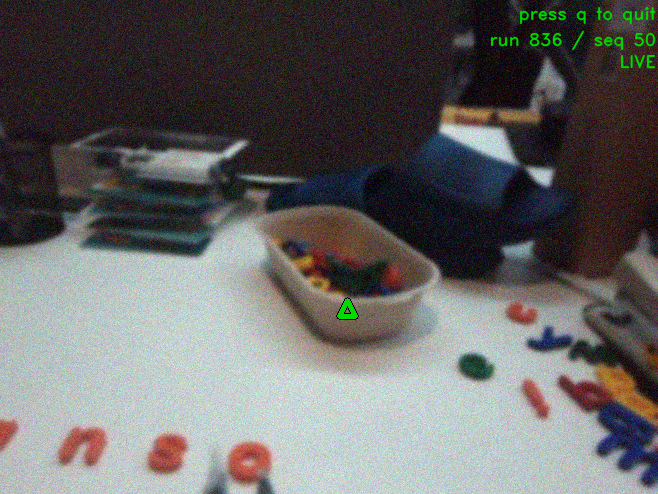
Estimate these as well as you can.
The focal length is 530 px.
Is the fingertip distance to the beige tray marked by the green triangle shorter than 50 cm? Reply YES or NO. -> YES
